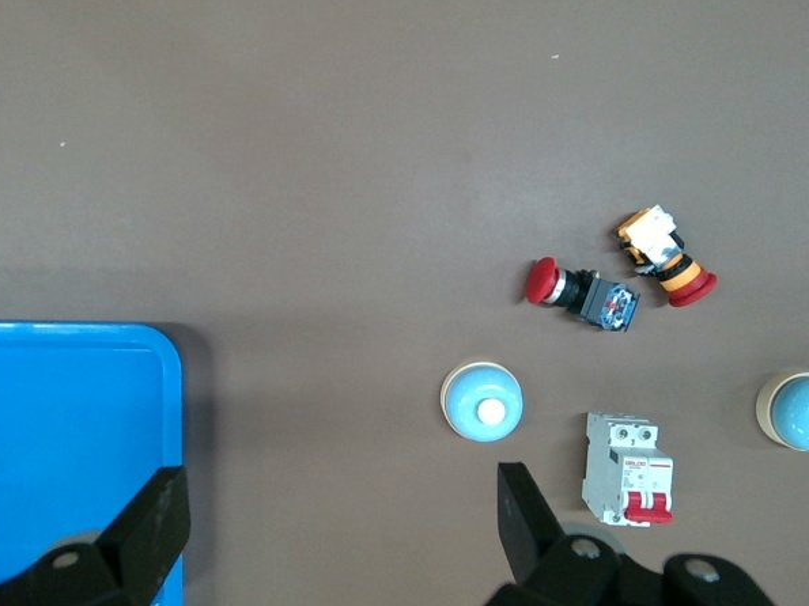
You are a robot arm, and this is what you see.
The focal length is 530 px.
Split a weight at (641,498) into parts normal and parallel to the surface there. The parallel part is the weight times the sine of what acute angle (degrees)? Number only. 10
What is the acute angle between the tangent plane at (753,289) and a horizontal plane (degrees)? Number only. 0
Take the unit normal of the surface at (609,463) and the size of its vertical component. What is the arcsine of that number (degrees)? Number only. 1
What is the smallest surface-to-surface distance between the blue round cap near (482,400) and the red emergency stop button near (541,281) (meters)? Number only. 0.055
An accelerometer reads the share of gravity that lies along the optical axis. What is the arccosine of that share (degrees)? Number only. 5
